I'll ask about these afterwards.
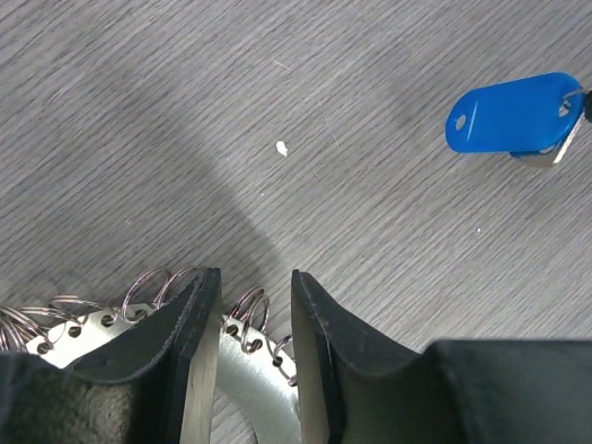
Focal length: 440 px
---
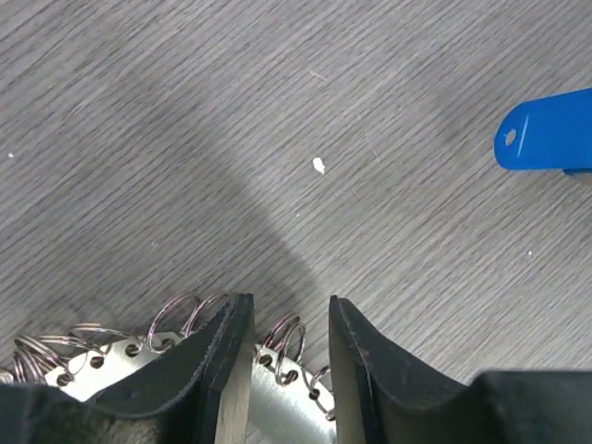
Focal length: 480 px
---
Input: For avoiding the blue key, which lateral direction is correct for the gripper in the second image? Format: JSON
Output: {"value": "left"}
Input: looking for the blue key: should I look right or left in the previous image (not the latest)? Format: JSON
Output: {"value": "right"}
